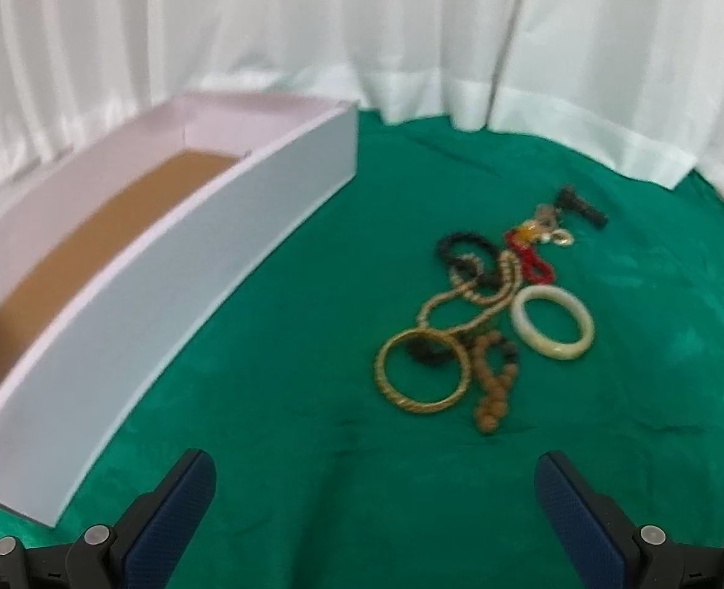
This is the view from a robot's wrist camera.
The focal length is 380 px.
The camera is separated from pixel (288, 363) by 10 in.
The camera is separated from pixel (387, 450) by 8 in.
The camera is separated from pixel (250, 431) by 8 in.
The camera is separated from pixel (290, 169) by 12 in.
